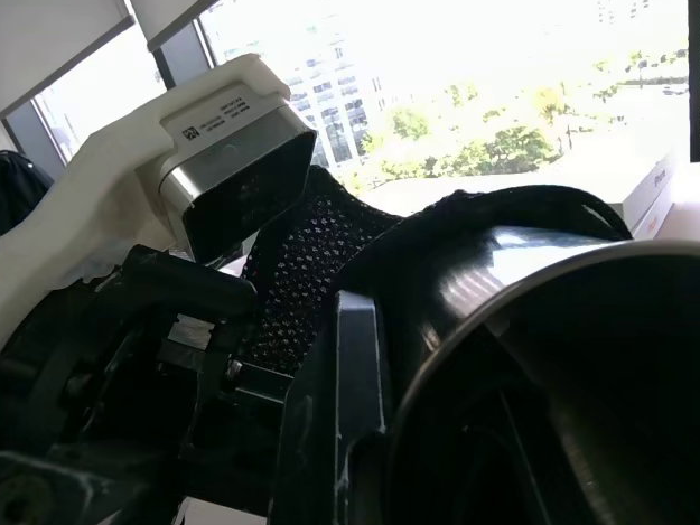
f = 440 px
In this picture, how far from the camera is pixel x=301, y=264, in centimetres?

14 cm.

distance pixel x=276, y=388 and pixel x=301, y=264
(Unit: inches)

2 in.

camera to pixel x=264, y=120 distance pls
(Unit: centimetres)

10 cm.

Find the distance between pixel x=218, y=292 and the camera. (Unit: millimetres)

96 mm.

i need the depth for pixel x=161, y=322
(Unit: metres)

0.10 m.

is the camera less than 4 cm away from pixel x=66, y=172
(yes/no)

No.

